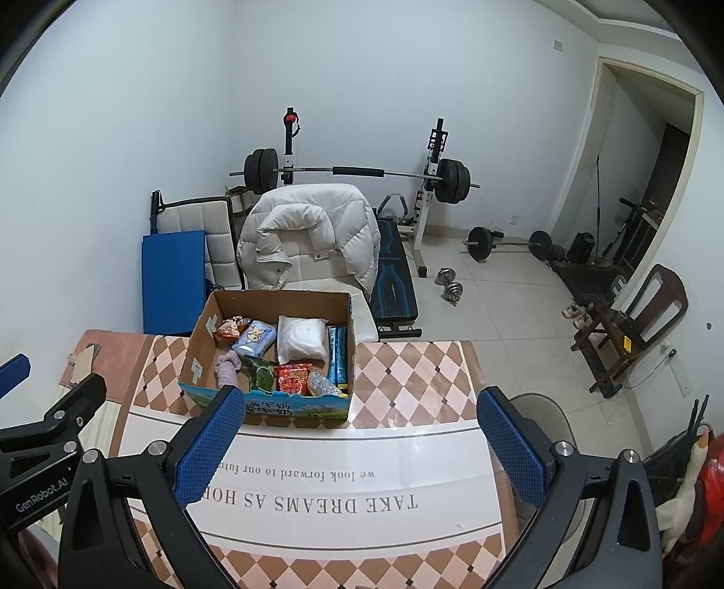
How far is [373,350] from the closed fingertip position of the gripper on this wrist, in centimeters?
51.4

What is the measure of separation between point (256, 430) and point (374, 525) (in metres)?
0.29

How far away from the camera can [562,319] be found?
1771mm

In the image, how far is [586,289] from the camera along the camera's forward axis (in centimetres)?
197.0

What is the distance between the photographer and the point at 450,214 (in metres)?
2.21

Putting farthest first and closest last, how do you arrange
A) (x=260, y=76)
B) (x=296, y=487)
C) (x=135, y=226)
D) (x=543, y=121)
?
(x=543, y=121) → (x=260, y=76) → (x=135, y=226) → (x=296, y=487)

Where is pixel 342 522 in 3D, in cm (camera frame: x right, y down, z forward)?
(-3.0, 36.8, 37.6)

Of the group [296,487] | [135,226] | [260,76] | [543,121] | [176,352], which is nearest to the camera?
[296,487]

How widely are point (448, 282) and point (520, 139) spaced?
137.5 centimetres

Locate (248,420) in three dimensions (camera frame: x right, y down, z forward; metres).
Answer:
(-0.222, 0.224, 0.494)

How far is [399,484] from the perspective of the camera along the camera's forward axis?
1.421 ft

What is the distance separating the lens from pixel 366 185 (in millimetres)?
1968

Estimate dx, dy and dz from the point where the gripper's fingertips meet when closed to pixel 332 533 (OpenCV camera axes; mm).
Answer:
(-48, 348, 230)

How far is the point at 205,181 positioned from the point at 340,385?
58.05 inches

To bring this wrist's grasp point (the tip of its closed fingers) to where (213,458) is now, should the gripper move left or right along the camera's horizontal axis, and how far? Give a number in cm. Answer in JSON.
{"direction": "left", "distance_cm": 5.2}

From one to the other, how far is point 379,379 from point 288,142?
156.6cm

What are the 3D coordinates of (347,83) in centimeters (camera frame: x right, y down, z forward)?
(-8.1, -148.5, 141.3)

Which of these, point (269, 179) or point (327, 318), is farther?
point (269, 179)

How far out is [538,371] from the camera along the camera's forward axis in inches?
56.24

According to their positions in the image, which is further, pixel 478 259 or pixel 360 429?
pixel 478 259

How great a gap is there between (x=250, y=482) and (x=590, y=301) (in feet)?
8.62

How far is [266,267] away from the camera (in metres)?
1.07

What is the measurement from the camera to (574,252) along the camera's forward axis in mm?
2290

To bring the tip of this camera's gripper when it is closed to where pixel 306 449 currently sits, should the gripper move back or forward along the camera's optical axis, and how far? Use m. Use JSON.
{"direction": "forward", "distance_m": 0.340}

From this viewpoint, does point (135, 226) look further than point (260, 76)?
No

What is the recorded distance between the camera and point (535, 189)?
6.561 ft

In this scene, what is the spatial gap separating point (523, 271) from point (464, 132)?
50.04 inches
